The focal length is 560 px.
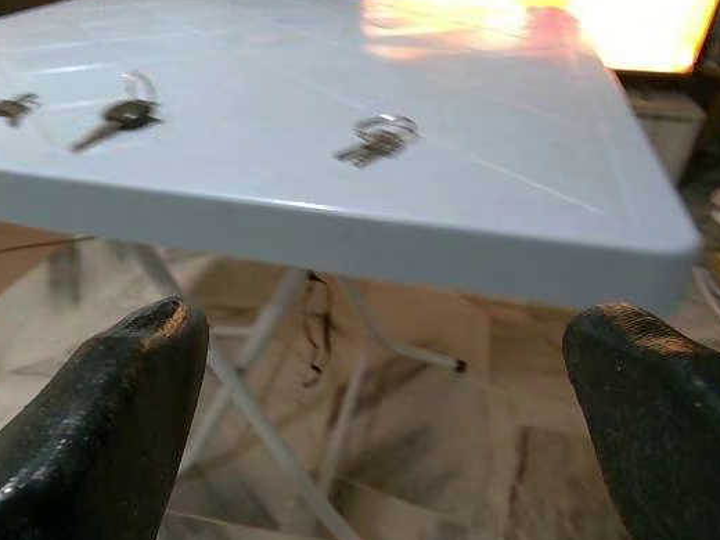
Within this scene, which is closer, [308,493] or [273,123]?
[273,123]

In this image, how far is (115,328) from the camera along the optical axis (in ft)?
0.25

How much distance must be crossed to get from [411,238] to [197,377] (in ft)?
0.76

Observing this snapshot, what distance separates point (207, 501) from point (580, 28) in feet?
3.06

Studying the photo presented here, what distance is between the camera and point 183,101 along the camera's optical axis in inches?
18.57

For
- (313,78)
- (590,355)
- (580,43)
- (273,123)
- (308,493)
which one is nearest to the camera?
(590,355)

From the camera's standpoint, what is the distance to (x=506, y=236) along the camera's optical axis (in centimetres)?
30.3

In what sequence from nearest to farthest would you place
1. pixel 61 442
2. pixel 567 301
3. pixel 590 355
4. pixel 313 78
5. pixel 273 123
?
pixel 61 442 < pixel 590 355 < pixel 567 301 < pixel 273 123 < pixel 313 78

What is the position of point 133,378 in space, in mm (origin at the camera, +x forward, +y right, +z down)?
(68, -28, 14)

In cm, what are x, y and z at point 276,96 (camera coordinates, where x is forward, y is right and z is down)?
(48.6, -7.3, -15.0)

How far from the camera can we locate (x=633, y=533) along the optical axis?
82mm

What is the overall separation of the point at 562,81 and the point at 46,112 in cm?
45.9

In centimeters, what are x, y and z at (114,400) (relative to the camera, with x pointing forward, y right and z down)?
(6.4, -2.9, 1.5)

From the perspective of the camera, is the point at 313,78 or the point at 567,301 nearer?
the point at 567,301

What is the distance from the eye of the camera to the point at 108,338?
0.07 m

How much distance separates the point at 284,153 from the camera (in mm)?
389

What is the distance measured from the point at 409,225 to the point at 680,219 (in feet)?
0.49

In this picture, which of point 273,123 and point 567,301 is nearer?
point 567,301

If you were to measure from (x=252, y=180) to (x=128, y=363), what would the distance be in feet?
0.98

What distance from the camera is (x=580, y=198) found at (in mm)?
335

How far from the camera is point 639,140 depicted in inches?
16.28

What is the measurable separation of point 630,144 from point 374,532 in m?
0.76

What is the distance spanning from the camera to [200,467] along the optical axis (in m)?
1.01
